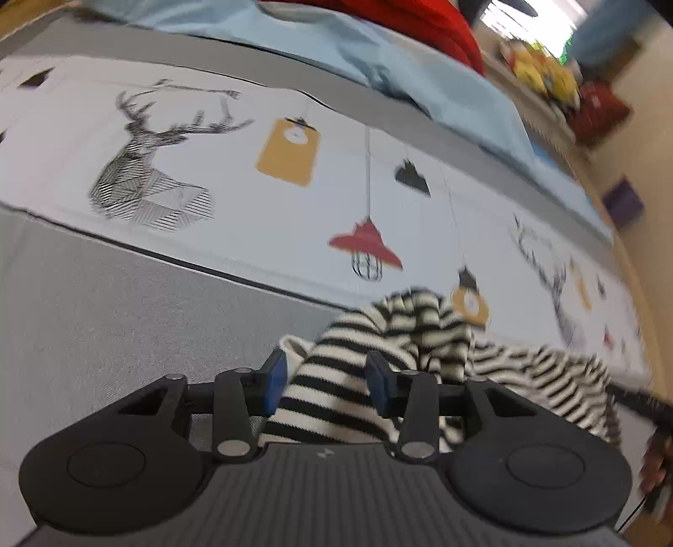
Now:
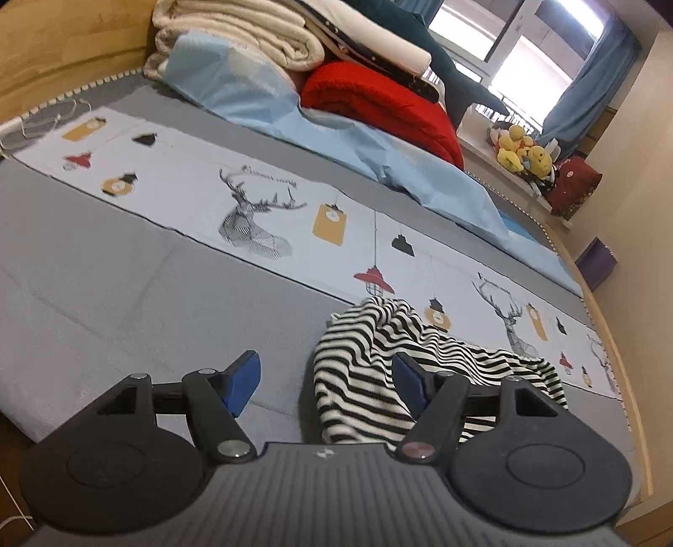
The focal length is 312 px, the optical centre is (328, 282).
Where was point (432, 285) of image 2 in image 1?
[458, 243]
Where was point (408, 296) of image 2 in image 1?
[425, 272]
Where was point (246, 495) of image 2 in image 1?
on the gripper
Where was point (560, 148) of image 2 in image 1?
[581, 73]
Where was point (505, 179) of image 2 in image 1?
[524, 97]
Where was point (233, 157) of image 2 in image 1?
[149, 73]
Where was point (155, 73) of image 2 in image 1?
[77, 2]
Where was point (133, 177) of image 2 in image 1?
[3, 136]
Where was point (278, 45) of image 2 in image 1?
out of view
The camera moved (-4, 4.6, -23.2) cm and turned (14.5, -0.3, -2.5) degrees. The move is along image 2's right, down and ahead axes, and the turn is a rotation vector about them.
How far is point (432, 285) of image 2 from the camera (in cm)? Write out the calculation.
Match in image 1: (458, 243)
Lens distortion: too large to triangulate
Depth by eye ≈ 59.5 cm
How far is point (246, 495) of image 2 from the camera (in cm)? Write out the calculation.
Match in image 1: it moves with the camera, so can't triangulate
Depth by eye ≈ 4.6 cm
